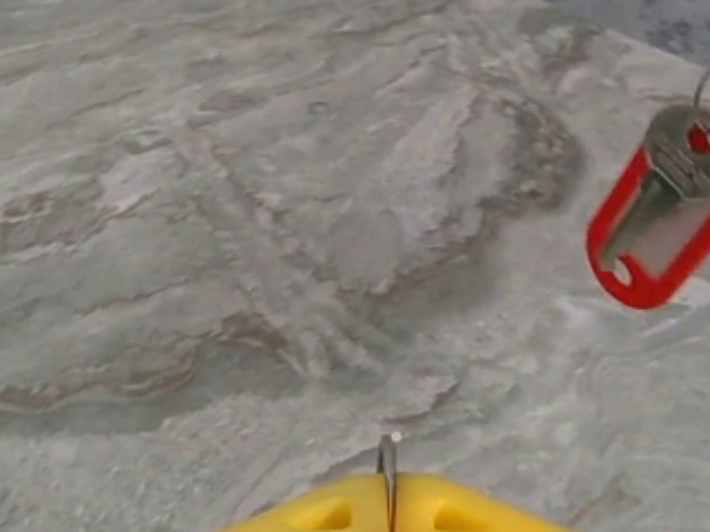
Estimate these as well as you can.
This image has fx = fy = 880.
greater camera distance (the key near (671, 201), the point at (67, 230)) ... point at (67, 230)
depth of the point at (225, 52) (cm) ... 55.2
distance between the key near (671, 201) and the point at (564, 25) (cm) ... 51.5
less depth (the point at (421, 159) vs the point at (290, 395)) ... point at (290, 395)
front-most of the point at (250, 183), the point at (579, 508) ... point at (579, 508)
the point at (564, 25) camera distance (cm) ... 62.6
